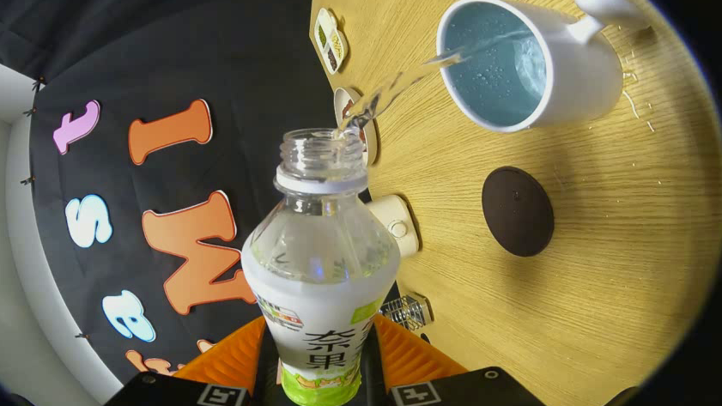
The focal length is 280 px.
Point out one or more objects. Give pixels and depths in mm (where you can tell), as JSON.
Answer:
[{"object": "cup", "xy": [536, 64]}, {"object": "wooden table", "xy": [589, 309]}, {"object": "dark coaster", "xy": [518, 210], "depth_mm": 259}]

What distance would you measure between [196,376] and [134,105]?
1007 millimetres

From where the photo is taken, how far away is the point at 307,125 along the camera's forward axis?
29.28 inches

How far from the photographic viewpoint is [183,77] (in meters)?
0.684

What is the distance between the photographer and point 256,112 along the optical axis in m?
0.723

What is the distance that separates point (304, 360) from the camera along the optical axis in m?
0.105

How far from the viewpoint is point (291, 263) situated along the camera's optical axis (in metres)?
0.081

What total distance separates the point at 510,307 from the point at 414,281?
301 millimetres

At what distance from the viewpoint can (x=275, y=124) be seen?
0.730 m

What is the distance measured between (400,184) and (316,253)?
0.436m

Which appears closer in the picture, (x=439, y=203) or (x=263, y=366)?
(x=263, y=366)

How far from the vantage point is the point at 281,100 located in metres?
0.734

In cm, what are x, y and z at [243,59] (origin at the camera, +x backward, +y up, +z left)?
(-71.6, 51.8, 35.0)

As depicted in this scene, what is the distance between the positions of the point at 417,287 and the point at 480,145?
0.413 meters

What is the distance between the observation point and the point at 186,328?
676 millimetres

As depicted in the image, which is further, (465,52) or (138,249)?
(138,249)

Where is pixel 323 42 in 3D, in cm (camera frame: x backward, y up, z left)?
(-54.0, 41.9, 7.2)

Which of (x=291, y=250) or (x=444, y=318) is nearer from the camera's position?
(x=291, y=250)
